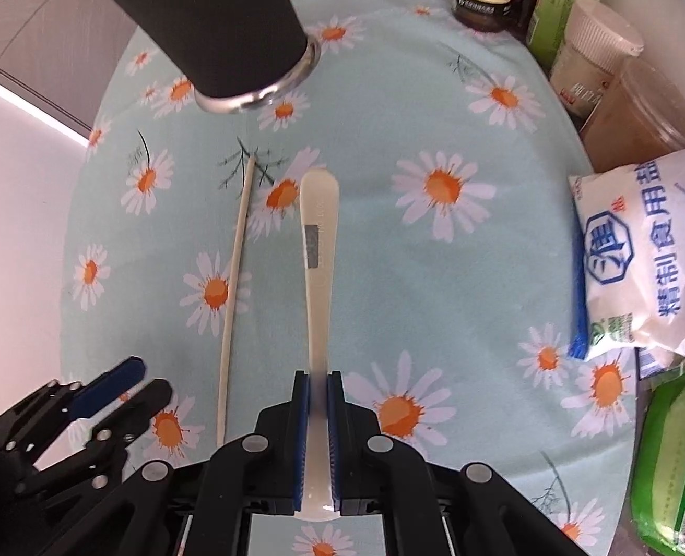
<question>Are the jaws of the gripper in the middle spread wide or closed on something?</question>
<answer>Closed on a pale utensil</answer>
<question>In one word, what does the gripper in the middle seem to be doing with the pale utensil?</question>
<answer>Holding</answer>
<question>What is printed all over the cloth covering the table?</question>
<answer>White daisies with orange centers</answer>
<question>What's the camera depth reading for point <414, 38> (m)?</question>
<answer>0.223 meters.</answer>
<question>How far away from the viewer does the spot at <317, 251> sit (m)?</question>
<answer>0.128 meters.</answer>
